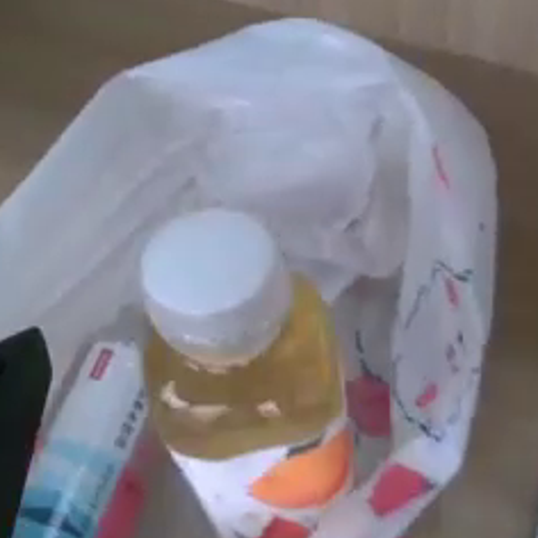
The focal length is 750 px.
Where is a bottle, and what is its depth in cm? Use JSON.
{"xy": [242, 356], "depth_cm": 21.0}
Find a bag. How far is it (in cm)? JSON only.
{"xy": [283, 124], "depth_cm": 37.0}
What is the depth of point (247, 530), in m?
0.279
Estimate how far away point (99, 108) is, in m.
0.350
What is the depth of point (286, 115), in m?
0.366
